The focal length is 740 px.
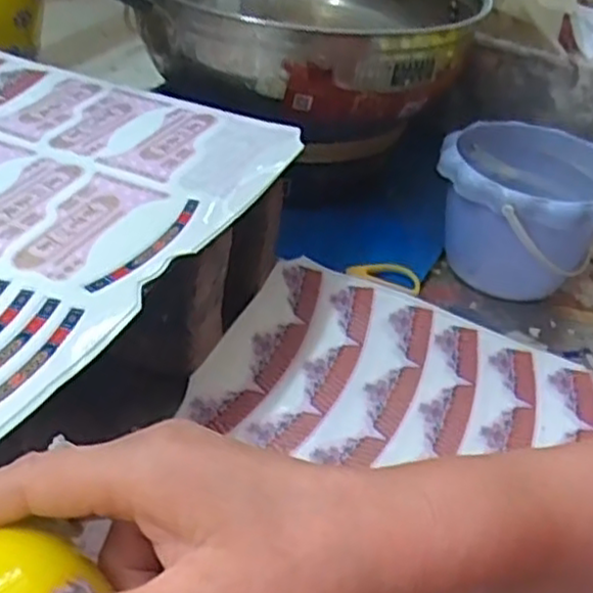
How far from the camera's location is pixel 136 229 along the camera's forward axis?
432mm

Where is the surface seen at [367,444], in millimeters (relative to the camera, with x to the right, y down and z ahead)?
(48, 99, 500)

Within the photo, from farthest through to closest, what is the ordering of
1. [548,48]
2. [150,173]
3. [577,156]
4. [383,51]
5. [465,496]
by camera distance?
[548,48] > [577,156] > [383,51] > [150,173] > [465,496]

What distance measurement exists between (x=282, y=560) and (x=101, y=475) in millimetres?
59

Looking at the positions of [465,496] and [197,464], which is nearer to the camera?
[197,464]

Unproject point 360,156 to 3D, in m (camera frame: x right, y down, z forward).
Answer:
(0.059, -0.130, 0.687)

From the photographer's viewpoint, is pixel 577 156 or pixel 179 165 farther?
pixel 577 156

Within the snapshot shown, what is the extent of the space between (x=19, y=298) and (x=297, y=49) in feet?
1.000

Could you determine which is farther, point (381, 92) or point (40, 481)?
point (381, 92)

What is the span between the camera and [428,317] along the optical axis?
0.614m

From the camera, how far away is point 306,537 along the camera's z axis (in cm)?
21.5

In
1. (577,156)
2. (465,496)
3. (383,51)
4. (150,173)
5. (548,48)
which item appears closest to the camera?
(465,496)

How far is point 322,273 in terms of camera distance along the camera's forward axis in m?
0.632

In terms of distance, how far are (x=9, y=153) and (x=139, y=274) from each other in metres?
0.165

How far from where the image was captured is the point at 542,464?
30.1 cm

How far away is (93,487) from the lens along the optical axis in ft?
0.721

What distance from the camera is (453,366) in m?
0.579

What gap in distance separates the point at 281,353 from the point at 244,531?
353mm

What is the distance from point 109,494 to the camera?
8.63 inches

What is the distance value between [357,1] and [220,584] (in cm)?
72.4

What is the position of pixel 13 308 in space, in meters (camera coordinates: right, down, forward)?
(-0.142, 0.006, 0.368)

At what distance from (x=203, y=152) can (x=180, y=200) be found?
6.5cm

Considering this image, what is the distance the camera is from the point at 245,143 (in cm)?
52.8
